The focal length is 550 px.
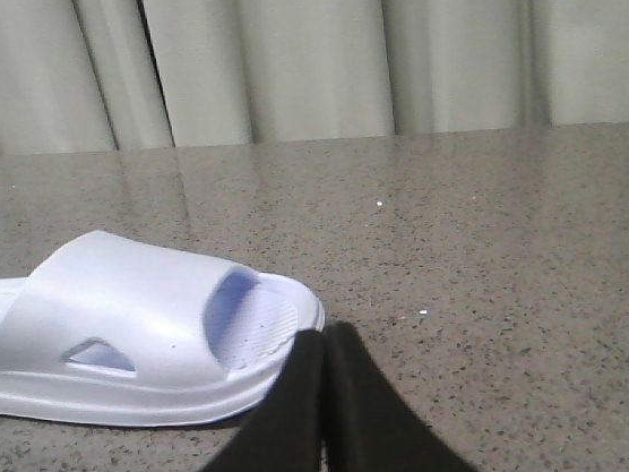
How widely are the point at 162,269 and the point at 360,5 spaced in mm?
412

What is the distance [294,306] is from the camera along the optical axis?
10.54 inches

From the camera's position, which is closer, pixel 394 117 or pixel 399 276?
pixel 399 276

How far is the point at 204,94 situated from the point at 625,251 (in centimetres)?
46.8

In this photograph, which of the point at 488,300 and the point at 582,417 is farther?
the point at 488,300

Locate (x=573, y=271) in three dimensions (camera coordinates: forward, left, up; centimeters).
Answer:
(31.4, -14.7, -2.0)

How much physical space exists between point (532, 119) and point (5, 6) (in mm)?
612

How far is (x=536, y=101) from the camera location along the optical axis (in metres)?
0.60

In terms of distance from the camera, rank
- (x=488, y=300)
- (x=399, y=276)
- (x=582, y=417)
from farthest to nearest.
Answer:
(x=399, y=276) → (x=488, y=300) → (x=582, y=417)

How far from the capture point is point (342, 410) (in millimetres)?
83

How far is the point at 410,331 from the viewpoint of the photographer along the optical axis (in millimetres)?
278

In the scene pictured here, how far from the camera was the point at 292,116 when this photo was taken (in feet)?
2.12

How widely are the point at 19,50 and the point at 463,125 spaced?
1.715ft

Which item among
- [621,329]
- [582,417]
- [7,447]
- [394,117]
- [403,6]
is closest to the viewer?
[582,417]

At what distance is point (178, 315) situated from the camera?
237 mm

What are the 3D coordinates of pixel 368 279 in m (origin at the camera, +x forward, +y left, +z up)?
(0.329, -0.032, -0.026)

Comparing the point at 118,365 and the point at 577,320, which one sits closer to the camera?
the point at 118,365

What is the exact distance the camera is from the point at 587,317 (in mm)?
273

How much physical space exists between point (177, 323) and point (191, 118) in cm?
45.7

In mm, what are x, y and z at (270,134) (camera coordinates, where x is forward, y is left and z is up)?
(662, 52, 122)

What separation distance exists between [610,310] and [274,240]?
214 mm

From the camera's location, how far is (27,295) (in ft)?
0.77

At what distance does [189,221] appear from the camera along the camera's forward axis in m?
0.44
